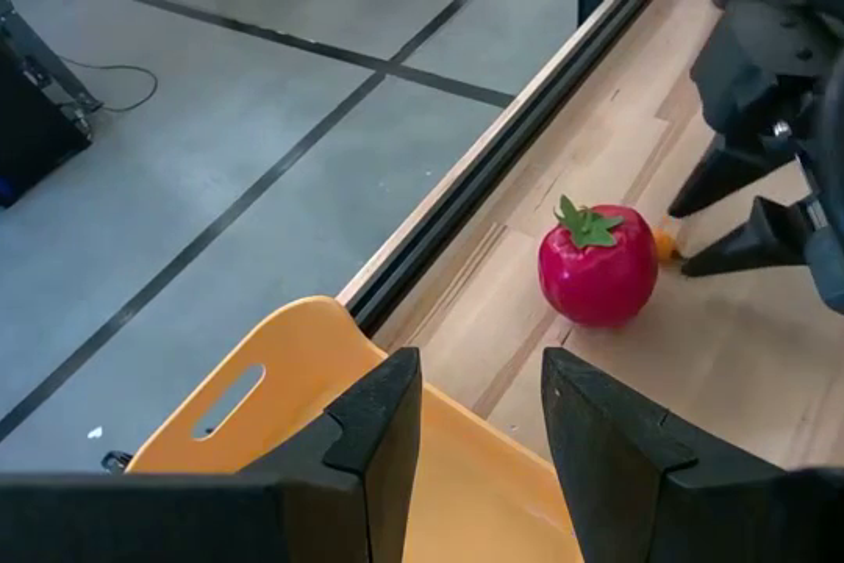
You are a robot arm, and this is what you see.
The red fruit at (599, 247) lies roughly seventeen centimetres from the fingertips.
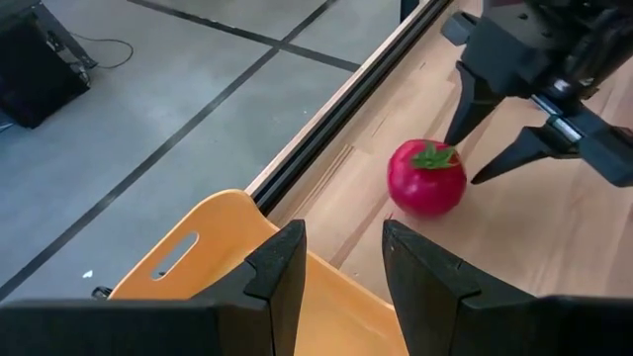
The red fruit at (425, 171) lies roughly seventeen centimetres from the fingertips.
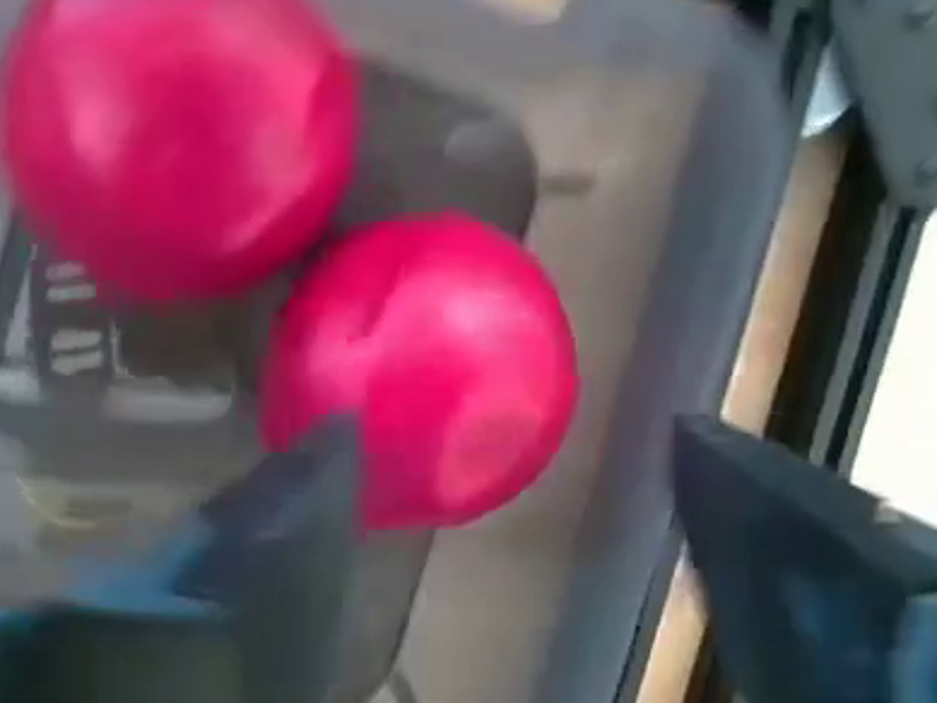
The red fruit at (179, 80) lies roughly eight centimetres from the fingertips.
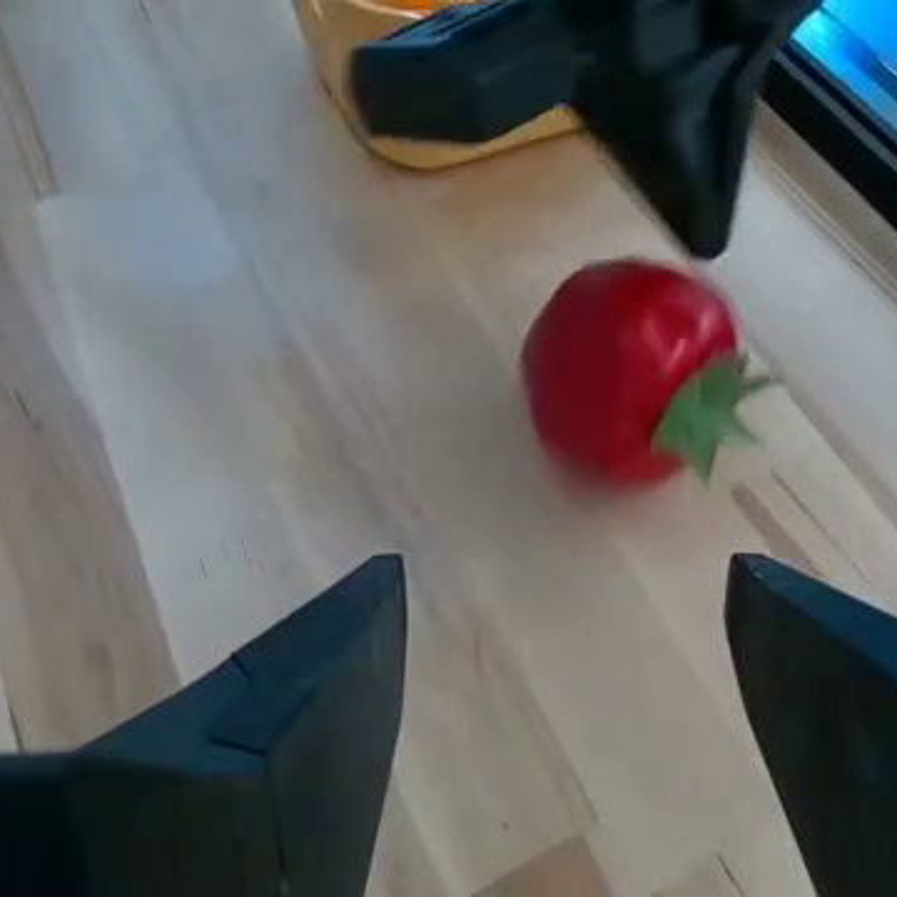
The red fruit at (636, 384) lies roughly twelve centimetres from the fingertips.
